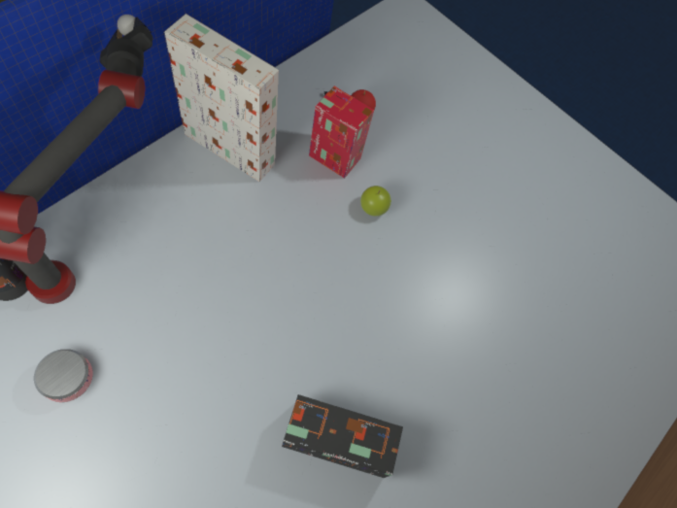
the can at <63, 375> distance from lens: 93.5 centimeters
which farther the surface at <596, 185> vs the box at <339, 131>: The surface at <596, 185>
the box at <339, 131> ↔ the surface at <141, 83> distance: 37.3 centimeters
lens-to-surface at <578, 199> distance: 127.1 centimeters
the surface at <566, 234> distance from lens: 122.6 centimeters
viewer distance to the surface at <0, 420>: 92.6 centimeters
